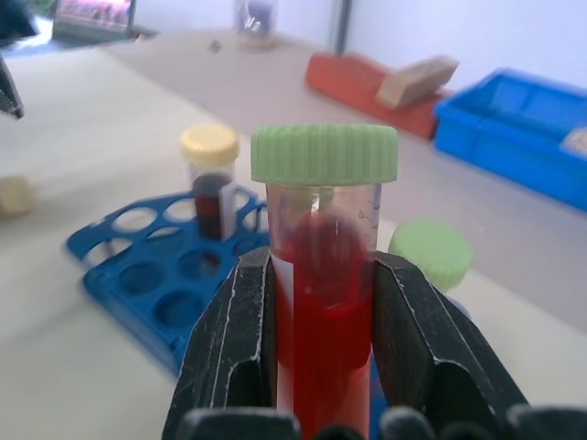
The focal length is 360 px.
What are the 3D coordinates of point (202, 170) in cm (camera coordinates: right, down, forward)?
(-5.2, -3.0, 21.7)

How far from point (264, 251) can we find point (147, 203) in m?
0.213

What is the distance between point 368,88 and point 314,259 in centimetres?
49.0

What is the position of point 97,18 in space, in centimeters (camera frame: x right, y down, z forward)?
(-59.5, -62.4, 111.3)

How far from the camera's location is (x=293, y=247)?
3.04 inches

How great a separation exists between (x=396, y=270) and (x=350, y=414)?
3.8 centimetres

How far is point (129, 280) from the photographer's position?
0.222 metres

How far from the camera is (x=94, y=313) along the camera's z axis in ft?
0.815

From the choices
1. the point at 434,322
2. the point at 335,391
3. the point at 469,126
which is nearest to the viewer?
the point at 434,322

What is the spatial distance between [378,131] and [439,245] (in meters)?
0.102

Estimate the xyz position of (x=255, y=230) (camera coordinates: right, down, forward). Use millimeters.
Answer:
(-25, 8, 266)

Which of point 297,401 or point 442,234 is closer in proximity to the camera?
point 297,401

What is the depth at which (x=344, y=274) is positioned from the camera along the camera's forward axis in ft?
0.255

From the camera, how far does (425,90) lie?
512 mm

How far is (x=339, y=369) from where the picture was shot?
0.276 ft

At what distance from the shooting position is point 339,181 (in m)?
0.071

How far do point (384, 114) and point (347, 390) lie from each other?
468mm

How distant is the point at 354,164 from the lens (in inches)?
2.78

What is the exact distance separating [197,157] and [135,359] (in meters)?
0.133

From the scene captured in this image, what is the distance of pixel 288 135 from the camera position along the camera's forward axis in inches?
2.83

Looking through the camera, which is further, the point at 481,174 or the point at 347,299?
the point at 481,174

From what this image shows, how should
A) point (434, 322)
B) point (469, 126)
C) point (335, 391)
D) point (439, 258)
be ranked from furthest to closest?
point (469, 126), point (439, 258), point (335, 391), point (434, 322)

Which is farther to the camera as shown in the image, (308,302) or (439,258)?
(439,258)
